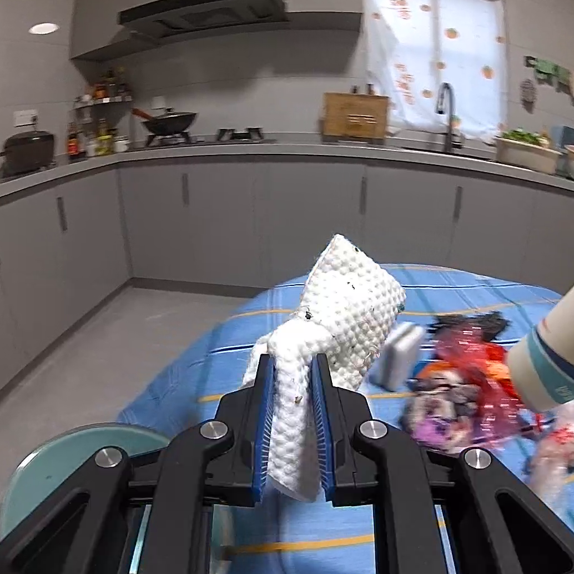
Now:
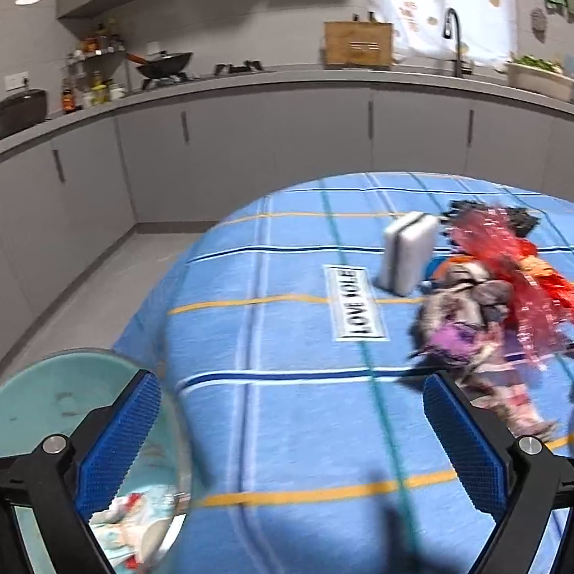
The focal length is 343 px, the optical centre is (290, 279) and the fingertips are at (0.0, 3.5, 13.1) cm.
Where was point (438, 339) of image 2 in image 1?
[419, 432]
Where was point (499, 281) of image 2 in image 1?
[470, 385]
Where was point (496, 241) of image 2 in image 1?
[469, 355]
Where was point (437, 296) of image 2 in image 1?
[420, 398]
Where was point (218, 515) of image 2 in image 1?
[260, 559]
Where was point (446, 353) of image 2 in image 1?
[425, 443]
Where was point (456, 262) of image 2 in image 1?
[436, 370]
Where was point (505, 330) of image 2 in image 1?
[473, 420]
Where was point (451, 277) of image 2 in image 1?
[431, 383]
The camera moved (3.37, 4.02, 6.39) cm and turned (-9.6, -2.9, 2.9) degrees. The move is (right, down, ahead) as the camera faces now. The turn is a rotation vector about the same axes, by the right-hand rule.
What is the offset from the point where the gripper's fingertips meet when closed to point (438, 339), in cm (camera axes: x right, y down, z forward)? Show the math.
Same point in image 1: (419, 432)
Lens distortion: too large to triangulate
Depth by eye ≈ 18.6 cm
Right of the camera ≈ 8.7 cm
Down from the camera ≈ 3.5 cm
From the fingertips = (right, down, depth) − fingertips = (8.7, 3.5, 18.6) − (0.0, 3.5, 13.1) = (8.7, 0.0, 5.5) cm
Between the fingers? no
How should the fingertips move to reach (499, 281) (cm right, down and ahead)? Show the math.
Same point in image 1: (470, 385)
Lens distortion: too large to triangulate
Depth by eye ≈ 20.7 cm
Right of the camera ≈ 14.6 cm
Down from the camera ≈ 0.1 cm
From the fingertips = (right, down, depth) − fingertips = (14.6, 0.1, 20.7) − (0.0, 3.5, 13.1) = (14.6, -3.4, 7.6) cm
Between the fingers? no
